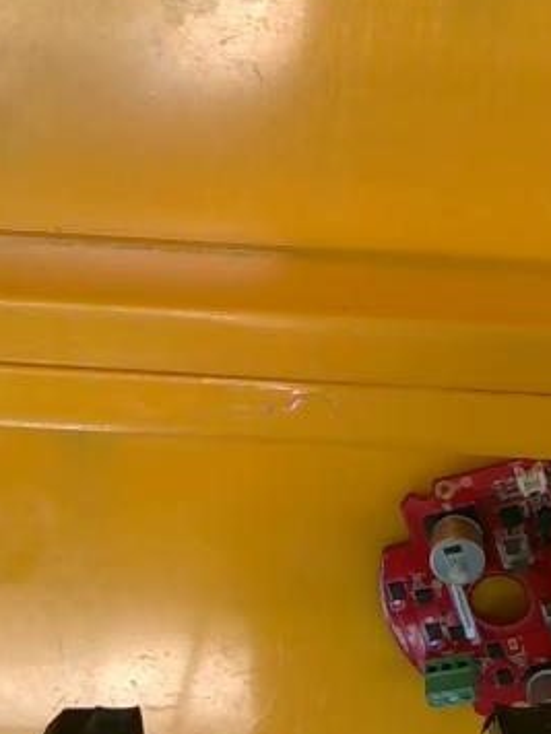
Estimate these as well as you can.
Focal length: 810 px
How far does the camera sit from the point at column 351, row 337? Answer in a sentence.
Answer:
I'd estimate 17.7 centimeters.
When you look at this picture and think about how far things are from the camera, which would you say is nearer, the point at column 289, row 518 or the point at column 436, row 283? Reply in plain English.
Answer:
The point at column 436, row 283, by the look of it.
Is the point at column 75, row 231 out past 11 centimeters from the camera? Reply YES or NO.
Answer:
YES
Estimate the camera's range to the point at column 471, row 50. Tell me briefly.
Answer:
Roughly 21.6 centimeters.
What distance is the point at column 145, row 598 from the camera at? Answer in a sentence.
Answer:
That's 27.2 centimeters.
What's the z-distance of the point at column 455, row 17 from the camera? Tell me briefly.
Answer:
Close to 21.4 centimeters.
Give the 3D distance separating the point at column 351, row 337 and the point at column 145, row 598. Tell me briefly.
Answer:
About 13.9 centimeters, straight-line.
